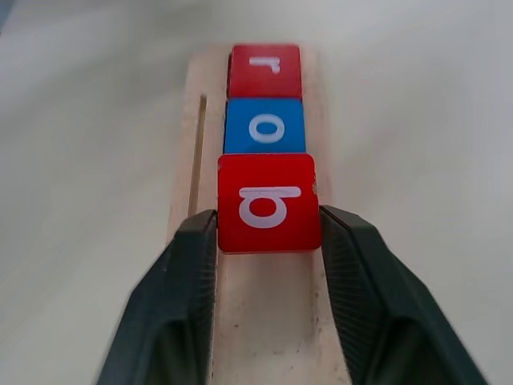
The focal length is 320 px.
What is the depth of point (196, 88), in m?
0.138
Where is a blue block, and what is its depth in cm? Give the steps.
Position in the image: (262, 126)
Edge pixels: (226, 125), (303, 125)
Size in the image = 303 - 226 = 77 px
Real size ≈ 2.9 cm
Distance = focal length * real size / size in the image = 320 * 2.9 / 77 = 12.1 cm
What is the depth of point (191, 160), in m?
0.123
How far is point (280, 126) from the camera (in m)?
0.119
